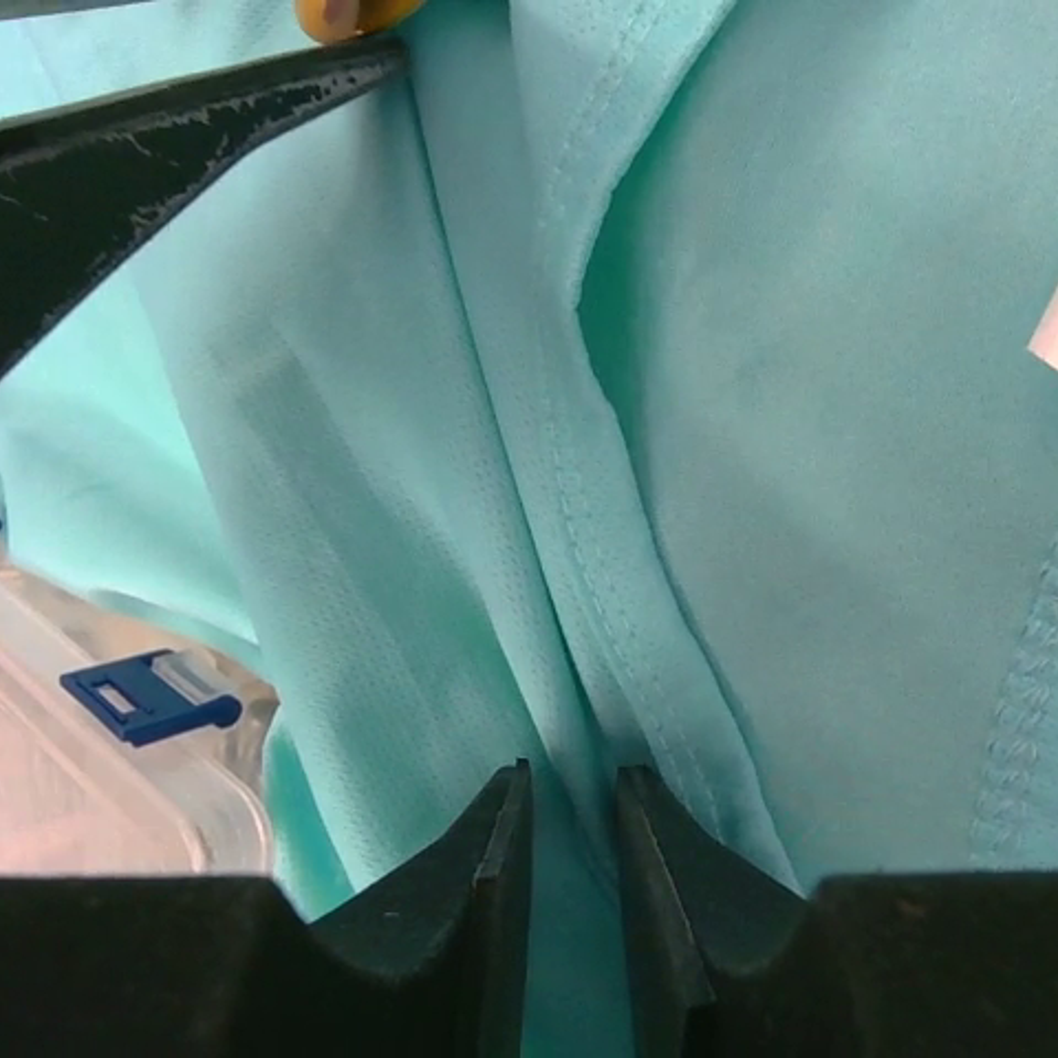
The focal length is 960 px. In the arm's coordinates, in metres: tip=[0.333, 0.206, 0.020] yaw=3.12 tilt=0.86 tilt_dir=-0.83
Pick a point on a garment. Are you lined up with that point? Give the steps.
Garment: at (653, 494)
Where the gripper would land if lowered straight down: (583, 773)
Gap right in the picture ~ 0.008 m
Gap up in the picture ~ 0.043 m
Picture right, in the arm's axes = (cos(yaw), sin(yaw)) = (cos(3.12), sin(3.12)) = (-1.000, 0.022)
Picture up, in the arm's axes = (-sin(yaw), cos(yaw)) = (-0.022, -1.000)
Move = gap right * picture right + gap up * picture up = 0.008 * (-1.000, 0.022) + 0.043 * (-0.022, -1.000) = (-0.009, -0.043) m
New position = tip + move = (0.333, 0.206) + (-0.009, -0.043) = (0.324, 0.163) m
Distance to move = sqrt((-0.009)**2 + (-0.043)**2) = 0.044 m
Lined up (within 0.02 m)? 0.044 >= 0.02, so no
